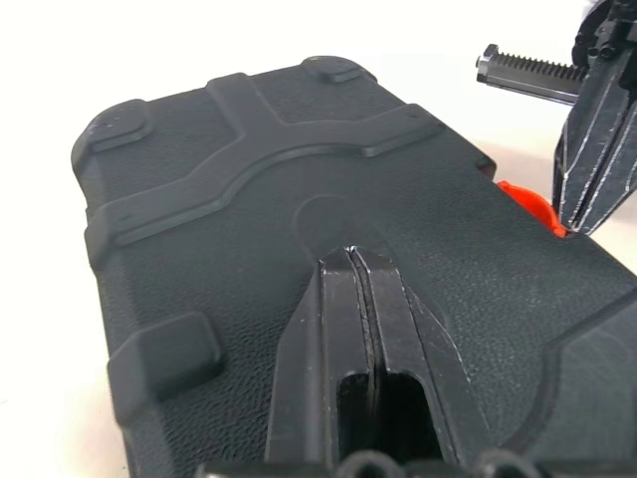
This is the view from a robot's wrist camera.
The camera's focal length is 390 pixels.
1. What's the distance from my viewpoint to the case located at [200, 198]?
11.9 centimetres.
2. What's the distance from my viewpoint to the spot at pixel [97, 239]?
11.0 centimetres.
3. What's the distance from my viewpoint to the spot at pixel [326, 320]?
6.5 centimetres.
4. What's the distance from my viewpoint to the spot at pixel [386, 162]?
13.2 centimetres.
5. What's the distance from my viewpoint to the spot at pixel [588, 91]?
12.8 centimetres.
